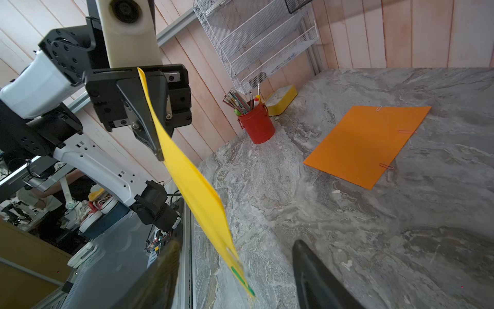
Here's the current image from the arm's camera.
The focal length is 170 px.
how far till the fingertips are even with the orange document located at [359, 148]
0.269 m
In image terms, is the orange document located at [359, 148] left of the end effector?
No
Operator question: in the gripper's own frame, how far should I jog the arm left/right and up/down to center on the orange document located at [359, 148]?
Right 0.256 m / down 0.068 m
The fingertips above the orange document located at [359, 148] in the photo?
No
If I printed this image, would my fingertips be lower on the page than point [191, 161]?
Yes
